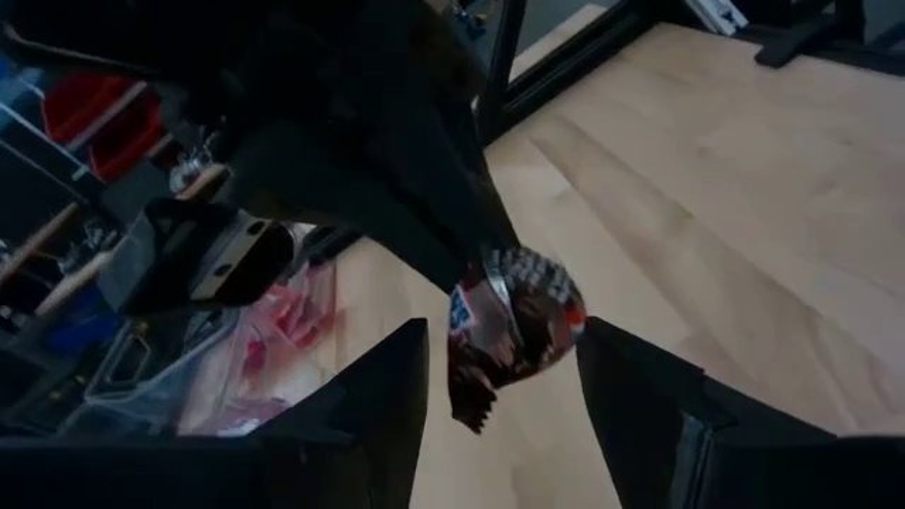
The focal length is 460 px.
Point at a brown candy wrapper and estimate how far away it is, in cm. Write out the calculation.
Position in the image: (516, 304)
Edges: (448, 373), (563, 268)
Size in pixels = √((563 - 448)² + (373 - 268)²) = 156 px
Physical size ≈ 3.2 cm
Depth = focal length × physical size / size in pixels = 460 × 3.2 / 156 = 9.4 cm
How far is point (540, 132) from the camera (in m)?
0.502
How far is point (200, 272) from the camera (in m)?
0.151
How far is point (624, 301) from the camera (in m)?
0.300
